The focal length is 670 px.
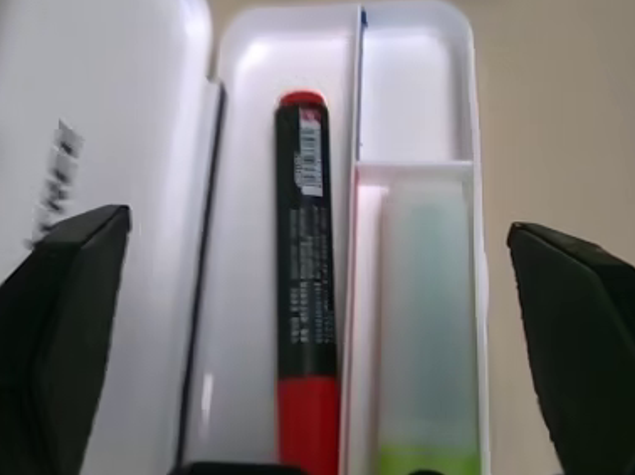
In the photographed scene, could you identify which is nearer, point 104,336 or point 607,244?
point 104,336

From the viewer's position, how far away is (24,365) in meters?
0.077

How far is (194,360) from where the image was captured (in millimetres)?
202

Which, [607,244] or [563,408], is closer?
[563,408]

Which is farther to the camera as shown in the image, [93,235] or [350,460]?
[350,460]

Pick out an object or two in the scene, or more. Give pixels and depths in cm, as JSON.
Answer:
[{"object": "red marker", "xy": [306, 292], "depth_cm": 19.4}, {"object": "pale-and-lime-green stick", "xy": [427, 333], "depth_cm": 19.5}]

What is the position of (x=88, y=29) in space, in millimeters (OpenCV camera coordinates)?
(-66, -60, 184)

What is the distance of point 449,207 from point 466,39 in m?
0.062

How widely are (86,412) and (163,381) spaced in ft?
0.328

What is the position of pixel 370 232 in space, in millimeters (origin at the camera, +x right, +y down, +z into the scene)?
(16, -2, 211)

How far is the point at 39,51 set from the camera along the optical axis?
6.63 inches

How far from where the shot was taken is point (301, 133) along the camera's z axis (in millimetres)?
212

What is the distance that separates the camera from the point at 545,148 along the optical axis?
0.216 m

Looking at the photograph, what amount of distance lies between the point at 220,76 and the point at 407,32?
68 millimetres

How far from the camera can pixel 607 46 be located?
226mm

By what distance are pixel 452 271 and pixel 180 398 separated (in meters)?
0.090

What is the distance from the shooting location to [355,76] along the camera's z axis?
0.226 meters

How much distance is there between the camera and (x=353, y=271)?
20.5cm
